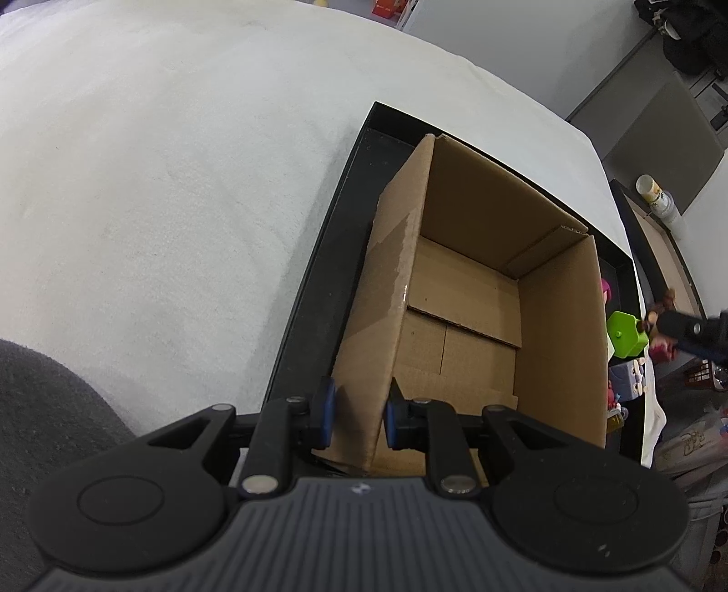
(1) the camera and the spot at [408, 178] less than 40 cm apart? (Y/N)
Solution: Y
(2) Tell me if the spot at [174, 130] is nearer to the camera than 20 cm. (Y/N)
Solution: N
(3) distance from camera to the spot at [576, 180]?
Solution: about 43.2 cm
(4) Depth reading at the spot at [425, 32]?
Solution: about 109.0 cm
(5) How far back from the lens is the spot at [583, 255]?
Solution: about 20.3 cm
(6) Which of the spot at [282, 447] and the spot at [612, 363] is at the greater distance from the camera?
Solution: the spot at [612, 363]
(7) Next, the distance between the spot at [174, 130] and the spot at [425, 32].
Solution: about 140.8 cm
